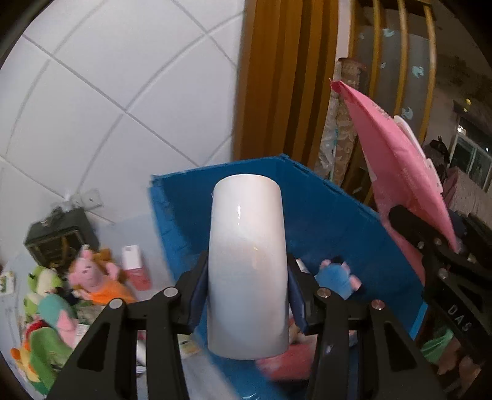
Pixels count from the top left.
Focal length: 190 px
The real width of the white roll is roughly 41mm.
